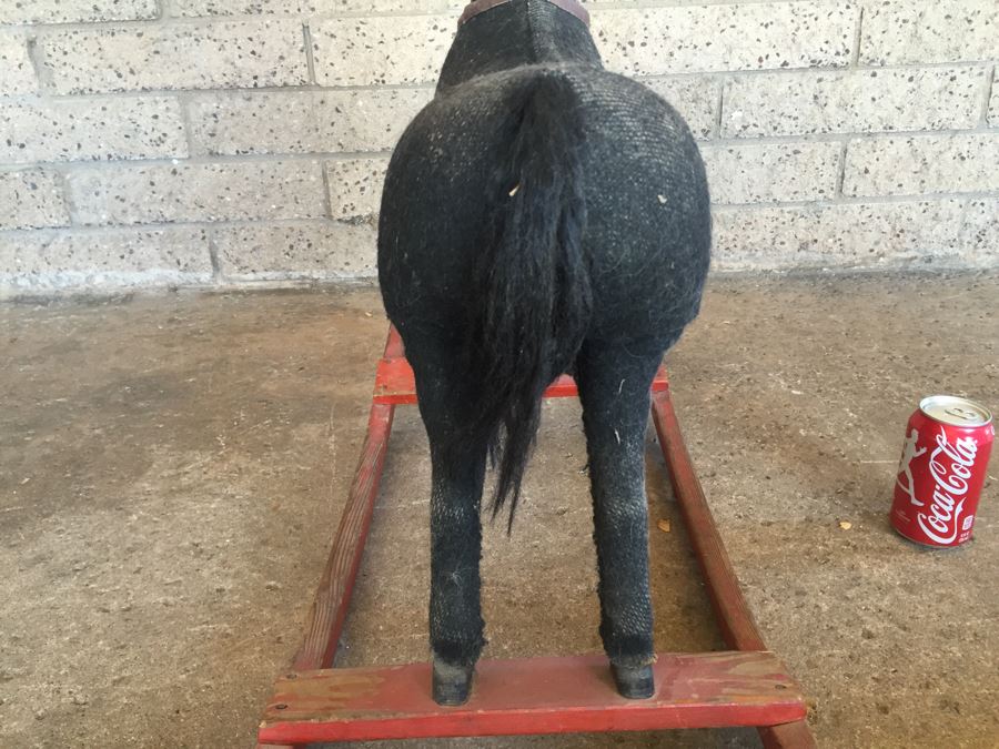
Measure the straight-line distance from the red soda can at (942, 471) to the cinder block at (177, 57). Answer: 1.12 metres.
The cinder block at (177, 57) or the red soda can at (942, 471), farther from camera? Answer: The cinder block.
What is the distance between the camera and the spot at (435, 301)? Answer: 0.73 metres.
